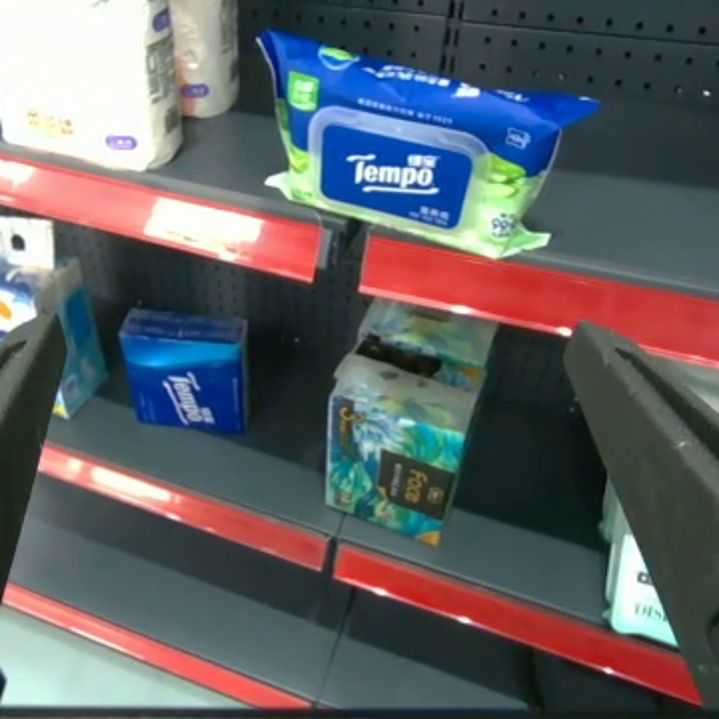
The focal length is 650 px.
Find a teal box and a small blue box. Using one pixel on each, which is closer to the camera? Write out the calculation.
Teal box: at (404, 428), depth ≈ 61.7 cm
Small blue box: at (182, 370), depth ≈ 80.1 cm
Depths: 61.7 < 80.1
Closer: teal box
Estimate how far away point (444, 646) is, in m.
1.05
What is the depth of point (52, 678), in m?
1.13
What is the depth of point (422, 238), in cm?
43.9
